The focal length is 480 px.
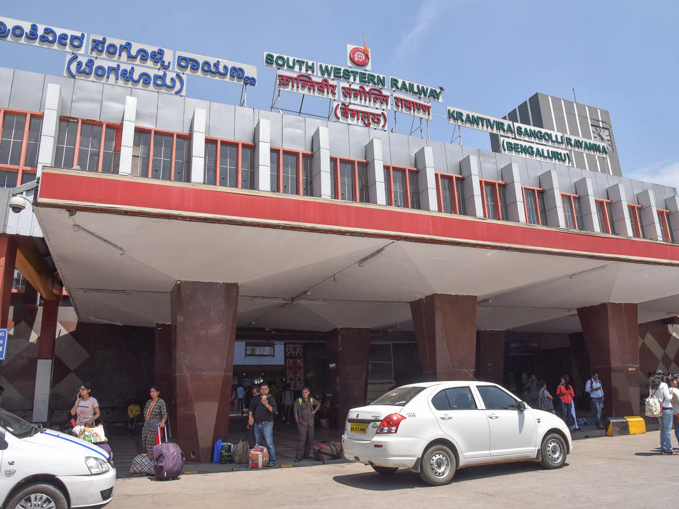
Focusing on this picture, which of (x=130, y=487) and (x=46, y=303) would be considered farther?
(x=46, y=303)

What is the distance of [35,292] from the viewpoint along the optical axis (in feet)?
68.9

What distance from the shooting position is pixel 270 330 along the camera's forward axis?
2419cm

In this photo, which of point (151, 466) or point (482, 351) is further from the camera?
point (482, 351)

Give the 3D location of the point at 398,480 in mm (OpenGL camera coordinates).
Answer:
(982, -3793, -8033)

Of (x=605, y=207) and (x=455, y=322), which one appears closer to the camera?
(x=455, y=322)

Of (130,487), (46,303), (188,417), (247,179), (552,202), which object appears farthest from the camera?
(552,202)

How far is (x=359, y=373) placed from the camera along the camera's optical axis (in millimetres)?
20291

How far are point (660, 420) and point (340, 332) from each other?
12202 millimetres

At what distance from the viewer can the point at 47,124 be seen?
62.4 feet

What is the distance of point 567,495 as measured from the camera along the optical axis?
647cm

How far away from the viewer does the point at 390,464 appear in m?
7.23

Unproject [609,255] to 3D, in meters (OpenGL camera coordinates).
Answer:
(7.42, -0.03, -13.30)

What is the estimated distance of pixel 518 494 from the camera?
21.9ft

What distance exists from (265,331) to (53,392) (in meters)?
9.80

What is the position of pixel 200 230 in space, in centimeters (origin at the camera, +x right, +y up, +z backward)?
(-286, 50, -971)

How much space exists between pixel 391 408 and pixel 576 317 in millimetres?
20195

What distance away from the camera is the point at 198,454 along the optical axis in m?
11.1

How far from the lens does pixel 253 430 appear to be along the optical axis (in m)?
10.6

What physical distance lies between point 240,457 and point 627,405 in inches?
543

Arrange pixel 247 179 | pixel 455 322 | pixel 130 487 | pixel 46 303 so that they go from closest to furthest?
pixel 130 487 → pixel 455 322 → pixel 46 303 → pixel 247 179

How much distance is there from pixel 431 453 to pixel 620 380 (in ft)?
42.0

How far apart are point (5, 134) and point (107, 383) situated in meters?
11.6
